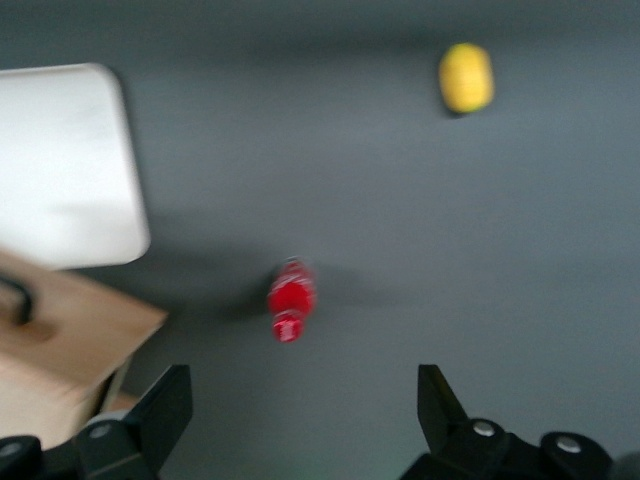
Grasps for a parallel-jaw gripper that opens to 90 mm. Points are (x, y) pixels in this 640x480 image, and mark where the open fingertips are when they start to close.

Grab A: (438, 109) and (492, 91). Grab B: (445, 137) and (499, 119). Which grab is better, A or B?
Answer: A

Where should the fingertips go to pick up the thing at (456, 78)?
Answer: [[433, 80], [490, 80]]

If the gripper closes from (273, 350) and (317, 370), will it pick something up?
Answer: No

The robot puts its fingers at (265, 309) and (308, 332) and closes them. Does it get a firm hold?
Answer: Yes

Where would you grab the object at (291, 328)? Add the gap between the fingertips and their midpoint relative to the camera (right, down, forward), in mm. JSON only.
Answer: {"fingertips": [[267, 307], [313, 313]], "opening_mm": 52, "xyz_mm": [-37, 78, 428]}

